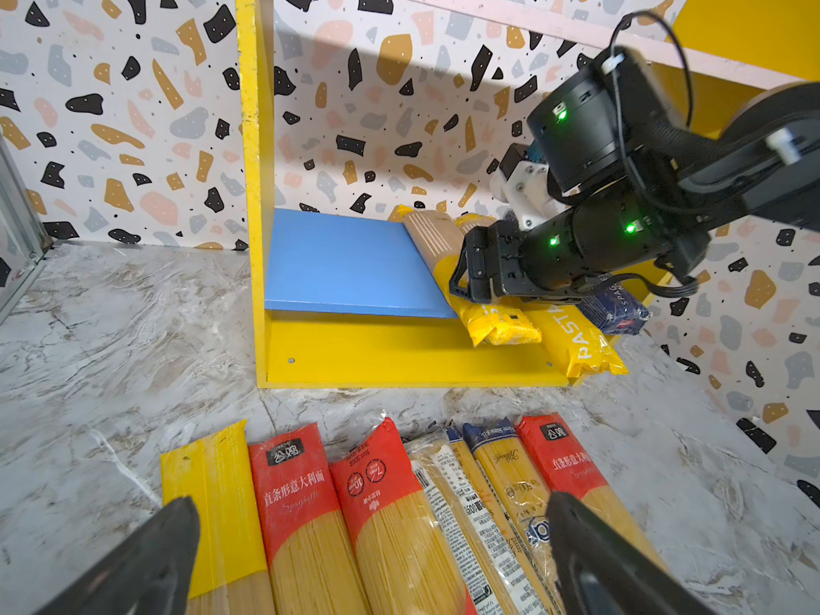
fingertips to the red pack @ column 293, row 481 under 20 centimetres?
no

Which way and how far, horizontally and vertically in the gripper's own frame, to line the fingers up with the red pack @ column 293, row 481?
left 8.0 centimetres, down 21.1 centimetres

